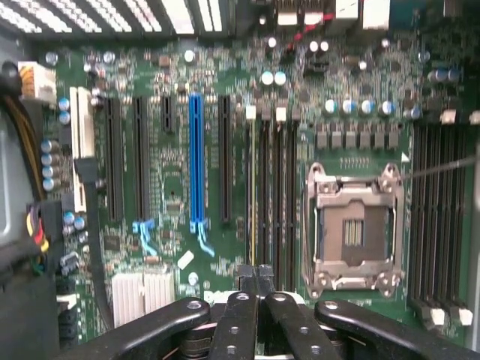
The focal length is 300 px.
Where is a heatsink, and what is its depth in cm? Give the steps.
Location: (139, 292)
Edges: (112, 301), (174, 296)
Size in pixels = √((174 − 112)² + (301 − 296)²) = 62 px
Physical size ≈ 4.5 cm
Distance from the camera = focal length × physical size / size in pixels = 300 × 4.5 / 62 = 21.8 cm
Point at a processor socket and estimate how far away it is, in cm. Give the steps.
Location: (352, 217)
Edges: (352, 177), (353, 288)
Size in pixels = √((353 − 352)² + (288 − 177)²) = 111 px
Physical size ≈ 8.4 cm
Distance from the camera = focal length × physical size / size in pixels = 300 × 8.4 / 111 = 22.7 cm
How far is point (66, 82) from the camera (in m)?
0.216
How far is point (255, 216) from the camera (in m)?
0.221
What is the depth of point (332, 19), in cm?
19.2
